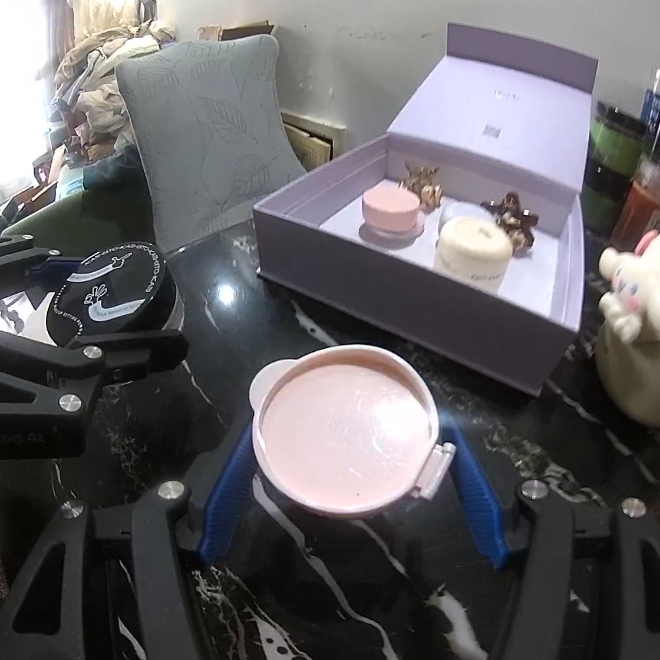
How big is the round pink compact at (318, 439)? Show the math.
Actual span ≈ 5.7 cm
Edges: (255, 456), (435, 409)
Apparent span = √((435 - 255)² + (456 - 409)²) = 186 px
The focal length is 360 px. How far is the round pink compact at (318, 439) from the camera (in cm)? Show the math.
Distance from the camera = focal length · actual span / apparent span = 360 · 5.7 / 186 = 11.0 cm
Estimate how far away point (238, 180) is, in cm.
80.7
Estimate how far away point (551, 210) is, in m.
0.325
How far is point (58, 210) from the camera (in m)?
0.676
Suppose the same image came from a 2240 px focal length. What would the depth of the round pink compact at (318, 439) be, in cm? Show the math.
Distance from the camera = focal length · actual span / apparent span = 2240 · 5.7 / 186 = 68.6 cm
